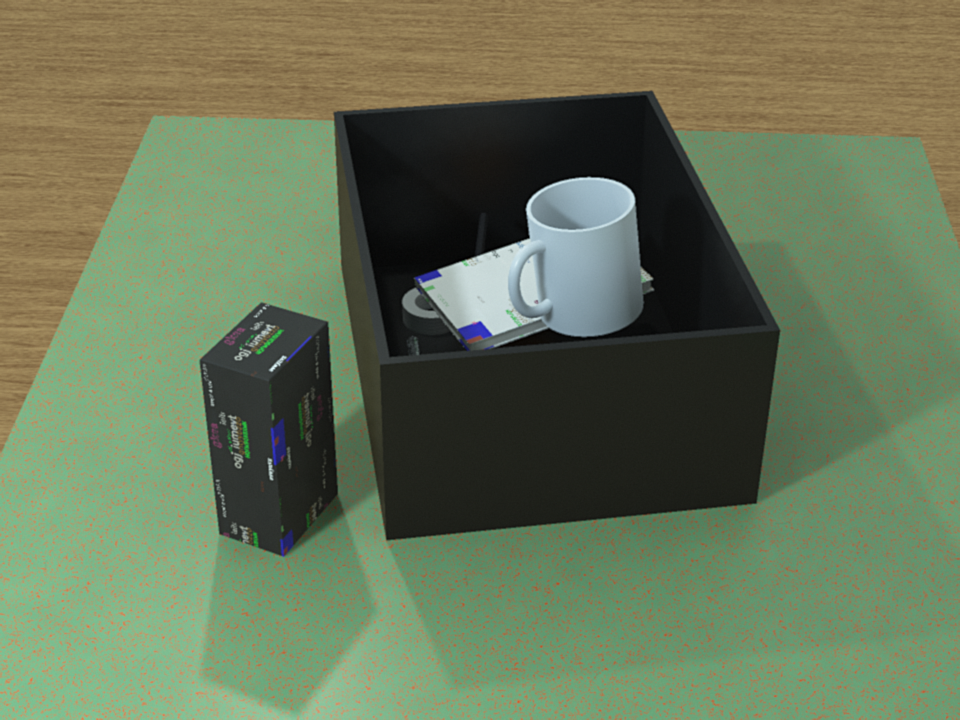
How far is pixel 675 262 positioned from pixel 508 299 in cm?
18.3

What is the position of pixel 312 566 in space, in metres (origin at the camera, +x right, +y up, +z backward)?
(-0.129, -0.158, -1.269)

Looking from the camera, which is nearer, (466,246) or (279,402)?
(279,402)

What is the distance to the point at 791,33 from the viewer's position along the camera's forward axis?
360.4 cm

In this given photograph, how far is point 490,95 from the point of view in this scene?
3.352 metres

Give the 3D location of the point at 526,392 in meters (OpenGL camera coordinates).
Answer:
(0.035, -0.024, -1.230)

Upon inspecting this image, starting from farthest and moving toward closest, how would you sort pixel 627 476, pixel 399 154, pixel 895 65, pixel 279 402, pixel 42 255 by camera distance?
1. pixel 895 65
2. pixel 42 255
3. pixel 399 154
4. pixel 627 476
5. pixel 279 402

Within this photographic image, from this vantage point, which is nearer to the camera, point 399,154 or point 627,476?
point 627,476

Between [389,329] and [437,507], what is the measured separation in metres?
0.285

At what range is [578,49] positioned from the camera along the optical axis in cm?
353.1

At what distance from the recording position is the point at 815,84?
3.402 metres

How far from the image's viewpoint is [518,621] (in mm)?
1222

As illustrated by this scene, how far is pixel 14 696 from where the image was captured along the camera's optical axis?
3.803ft

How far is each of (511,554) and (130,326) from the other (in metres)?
0.465

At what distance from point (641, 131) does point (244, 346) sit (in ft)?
1.725

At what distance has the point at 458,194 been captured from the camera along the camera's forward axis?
1.577 metres

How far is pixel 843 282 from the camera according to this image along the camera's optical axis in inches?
62.96

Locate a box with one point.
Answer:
[271, 427]
